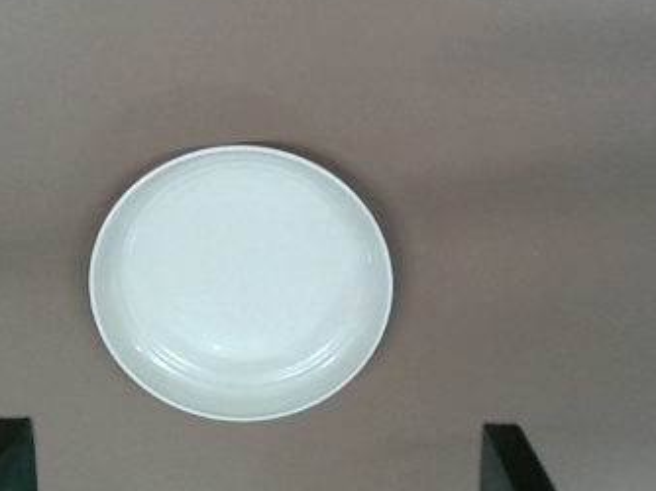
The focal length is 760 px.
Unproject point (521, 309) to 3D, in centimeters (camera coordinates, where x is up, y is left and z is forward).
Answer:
(-4.4, -13.5, 54.0)

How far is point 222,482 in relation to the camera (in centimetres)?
58.9

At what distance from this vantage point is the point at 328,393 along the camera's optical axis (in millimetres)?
536

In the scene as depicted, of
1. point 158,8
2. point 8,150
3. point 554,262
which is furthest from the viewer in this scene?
point 554,262

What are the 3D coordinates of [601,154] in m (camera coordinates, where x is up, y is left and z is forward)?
(0.060, -0.180, 0.498)

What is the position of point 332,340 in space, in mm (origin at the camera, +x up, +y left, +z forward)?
(-65, -3, 534)

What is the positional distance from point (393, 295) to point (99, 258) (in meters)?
0.20

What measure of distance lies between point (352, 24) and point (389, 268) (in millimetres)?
157

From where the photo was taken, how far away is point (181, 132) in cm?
48.2

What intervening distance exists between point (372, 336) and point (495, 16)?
0.735 ft

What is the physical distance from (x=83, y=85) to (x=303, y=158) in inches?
5.75

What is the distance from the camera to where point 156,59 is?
46.3 centimetres

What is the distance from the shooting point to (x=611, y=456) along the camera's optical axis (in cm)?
59.2

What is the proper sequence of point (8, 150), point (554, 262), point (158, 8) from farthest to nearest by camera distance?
point (554, 262) > point (8, 150) > point (158, 8)

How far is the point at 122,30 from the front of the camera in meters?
0.46

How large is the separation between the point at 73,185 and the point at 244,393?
0.19 meters

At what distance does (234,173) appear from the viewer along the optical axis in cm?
48.9

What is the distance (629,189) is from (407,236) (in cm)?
15.1

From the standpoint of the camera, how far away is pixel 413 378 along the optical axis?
1.834 ft

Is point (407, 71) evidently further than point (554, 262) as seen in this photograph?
No

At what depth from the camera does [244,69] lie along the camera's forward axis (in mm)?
468

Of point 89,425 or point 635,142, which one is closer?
point 635,142
